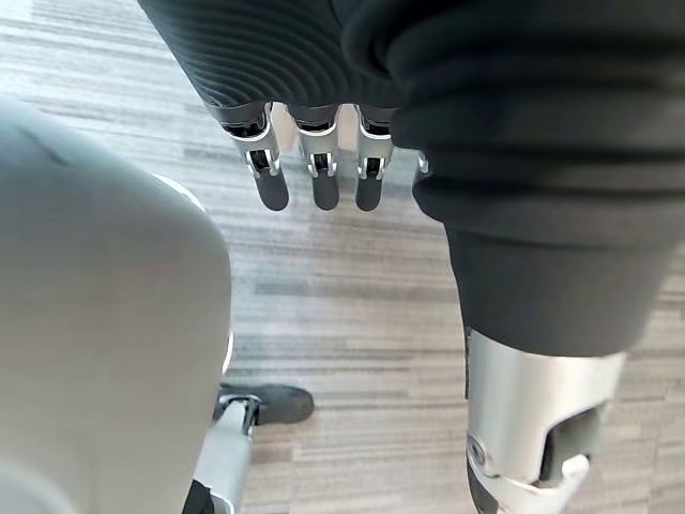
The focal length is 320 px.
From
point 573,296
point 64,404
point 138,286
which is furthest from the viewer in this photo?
point 138,286

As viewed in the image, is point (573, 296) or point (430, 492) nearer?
point (573, 296)

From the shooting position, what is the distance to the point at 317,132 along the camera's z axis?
0.174 meters

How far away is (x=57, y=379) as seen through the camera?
0.092m

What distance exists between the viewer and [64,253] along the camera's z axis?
9.7 centimetres

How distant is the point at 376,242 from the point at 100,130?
0.488m

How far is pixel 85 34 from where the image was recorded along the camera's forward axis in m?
0.502

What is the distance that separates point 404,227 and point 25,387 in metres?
0.585

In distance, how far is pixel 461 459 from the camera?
26.70 inches

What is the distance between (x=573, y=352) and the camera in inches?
2.49

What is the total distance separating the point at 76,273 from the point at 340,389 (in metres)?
0.568

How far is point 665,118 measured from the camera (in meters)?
0.046

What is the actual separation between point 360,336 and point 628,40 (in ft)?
1.973

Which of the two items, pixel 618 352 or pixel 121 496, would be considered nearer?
pixel 618 352

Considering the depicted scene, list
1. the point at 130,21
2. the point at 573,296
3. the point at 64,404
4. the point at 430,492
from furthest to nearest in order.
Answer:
the point at 430,492
the point at 130,21
the point at 64,404
the point at 573,296

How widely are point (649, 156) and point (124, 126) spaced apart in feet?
2.163

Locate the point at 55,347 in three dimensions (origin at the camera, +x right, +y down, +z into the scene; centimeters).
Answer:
(-8.4, 2.3, 9.2)

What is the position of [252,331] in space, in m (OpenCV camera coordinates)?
(-0.177, 0.116, 0.576)

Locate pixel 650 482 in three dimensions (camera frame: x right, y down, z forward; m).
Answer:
(0.689, 0.499, 0.736)

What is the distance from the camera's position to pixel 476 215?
0.193 ft

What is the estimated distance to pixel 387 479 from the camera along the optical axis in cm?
64.4
